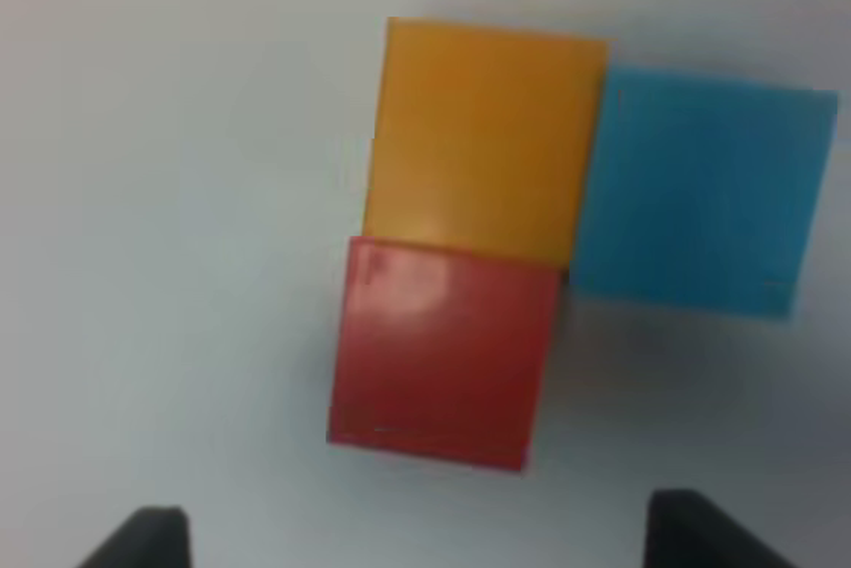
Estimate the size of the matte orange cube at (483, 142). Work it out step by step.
Physical span ≈ 4.0 cm
Edges: (469, 250), (499, 29)
Apparent span = √((499 - 469)² + (250 - 29)²) = 223 px
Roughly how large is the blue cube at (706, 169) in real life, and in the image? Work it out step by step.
Physical span ≈ 4.1 cm
Edges: (688, 307), (718, 78)
Apparent span = √((718 - 688)² + (307 - 78)²) = 231 px
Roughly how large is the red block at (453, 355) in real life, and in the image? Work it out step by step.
Physical span ≈ 3.8 cm
Edges: (339, 338), (541, 369)
Apparent span = √((541 - 339)² + (369 - 338)²) = 204 px
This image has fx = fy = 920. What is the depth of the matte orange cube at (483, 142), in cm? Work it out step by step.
Depth = focal length × physical span / apparent span = 920 × 4.0 / 223 = 16.5 cm
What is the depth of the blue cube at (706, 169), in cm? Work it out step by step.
Depth = focal length × physical span / apparent span = 920 × 4.1 / 231 = 16.3 cm
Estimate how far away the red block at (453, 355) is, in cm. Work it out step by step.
Depth = focal length × physical span / apparent span = 920 × 3.8 / 204 = 17.1 cm
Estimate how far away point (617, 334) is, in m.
0.220
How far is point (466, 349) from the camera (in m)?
0.173
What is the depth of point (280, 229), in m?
0.228
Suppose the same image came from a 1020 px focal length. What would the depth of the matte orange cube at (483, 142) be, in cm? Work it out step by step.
Depth = focal length × physical span / apparent span = 1020 × 4.0 / 223 = 18.3 cm
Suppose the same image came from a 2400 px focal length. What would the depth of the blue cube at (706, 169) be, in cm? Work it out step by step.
Depth = focal length × physical span / apparent span = 2400 × 4.1 / 231 = 42.6 cm
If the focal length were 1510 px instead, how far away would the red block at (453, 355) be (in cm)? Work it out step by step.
Depth = focal length × physical span / apparent span = 1510 × 3.8 / 204 = 28.1 cm
